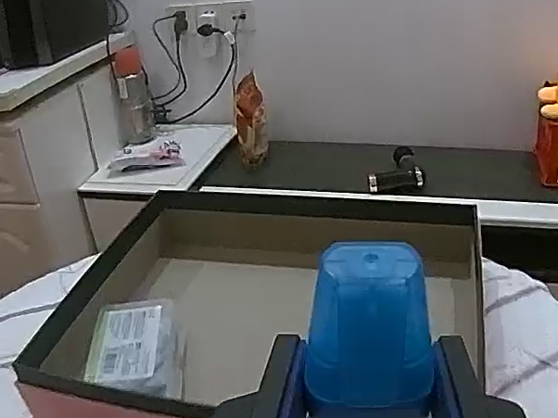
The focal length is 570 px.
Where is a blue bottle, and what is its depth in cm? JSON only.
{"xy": [367, 361], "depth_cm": 9.7}
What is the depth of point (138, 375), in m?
0.32
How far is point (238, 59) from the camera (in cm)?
144.8
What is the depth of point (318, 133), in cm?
151.4
